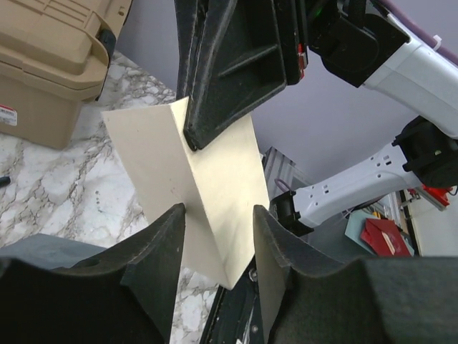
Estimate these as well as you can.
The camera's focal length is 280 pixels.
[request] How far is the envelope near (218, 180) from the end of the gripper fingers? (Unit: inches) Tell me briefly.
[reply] Around 0.6 inches, I'd say.
